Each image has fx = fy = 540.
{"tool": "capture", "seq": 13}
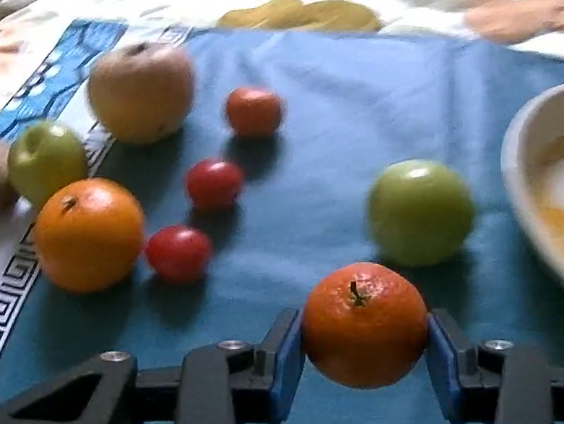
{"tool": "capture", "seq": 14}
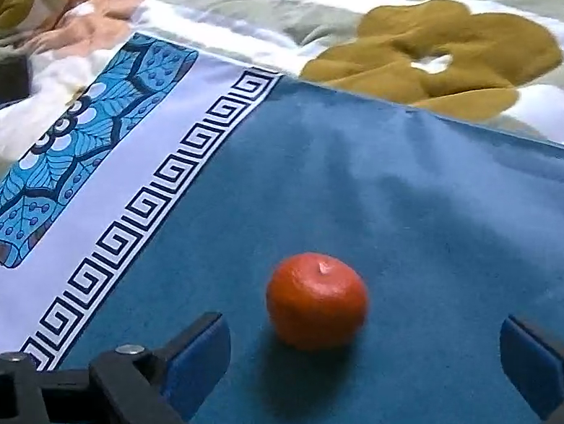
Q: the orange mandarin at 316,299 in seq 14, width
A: 38 mm
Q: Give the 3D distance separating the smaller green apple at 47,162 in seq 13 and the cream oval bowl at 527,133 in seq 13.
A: 277 mm
